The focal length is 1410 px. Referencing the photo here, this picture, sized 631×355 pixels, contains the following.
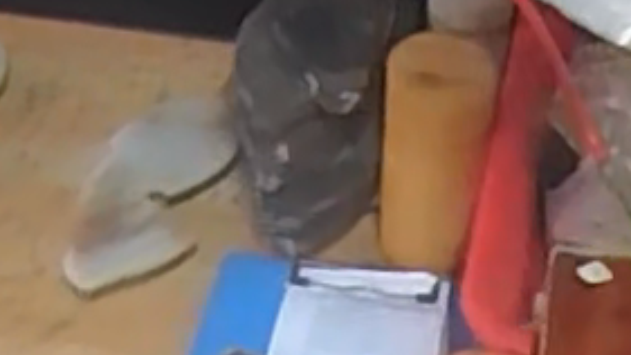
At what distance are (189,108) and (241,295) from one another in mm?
220

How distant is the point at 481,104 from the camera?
3.232 ft

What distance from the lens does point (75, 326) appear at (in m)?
1.076

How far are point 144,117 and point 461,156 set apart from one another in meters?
0.335

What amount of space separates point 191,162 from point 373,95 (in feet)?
0.639

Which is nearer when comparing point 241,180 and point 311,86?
point 311,86

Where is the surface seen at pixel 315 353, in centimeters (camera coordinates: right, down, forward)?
(0.0, 13.0, 104.5)

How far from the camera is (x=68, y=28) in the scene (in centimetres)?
131.3

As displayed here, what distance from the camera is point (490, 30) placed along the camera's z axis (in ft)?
3.523

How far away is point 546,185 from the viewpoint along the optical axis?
112.8cm

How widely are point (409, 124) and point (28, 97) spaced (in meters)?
0.404

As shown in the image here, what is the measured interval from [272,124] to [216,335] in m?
0.164

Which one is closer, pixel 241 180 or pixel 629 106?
pixel 629 106

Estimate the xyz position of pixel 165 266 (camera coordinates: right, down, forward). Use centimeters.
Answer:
(-11.7, 6.9, 110.6)

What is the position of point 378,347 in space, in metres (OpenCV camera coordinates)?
(0.047, 0.126, 1.049)

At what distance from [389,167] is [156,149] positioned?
0.808 feet

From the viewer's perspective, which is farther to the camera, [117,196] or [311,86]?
[117,196]

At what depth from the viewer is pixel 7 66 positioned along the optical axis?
4.142ft

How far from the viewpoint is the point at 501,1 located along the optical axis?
1.067 meters

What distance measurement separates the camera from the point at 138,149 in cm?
120.4

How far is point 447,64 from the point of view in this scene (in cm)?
99.5
